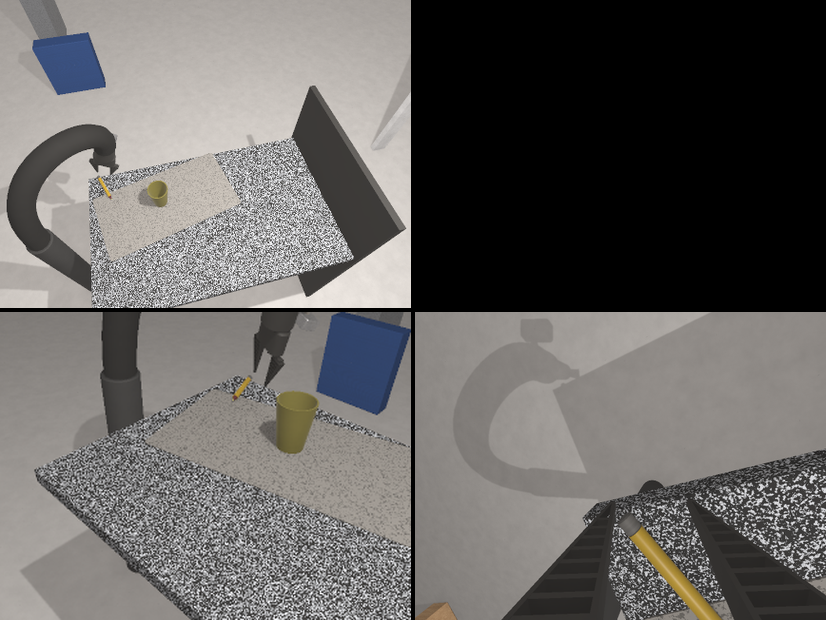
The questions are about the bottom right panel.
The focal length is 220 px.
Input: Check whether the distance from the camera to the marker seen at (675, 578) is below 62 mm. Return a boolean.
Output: false
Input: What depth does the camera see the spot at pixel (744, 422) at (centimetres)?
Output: 66.9 cm
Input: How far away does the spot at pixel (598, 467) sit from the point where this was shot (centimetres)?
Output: 89.8 cm
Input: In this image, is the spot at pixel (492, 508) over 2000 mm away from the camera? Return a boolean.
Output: false
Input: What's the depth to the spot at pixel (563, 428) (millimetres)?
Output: 901 mm
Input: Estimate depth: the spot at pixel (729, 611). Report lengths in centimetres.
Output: 15.7 cm
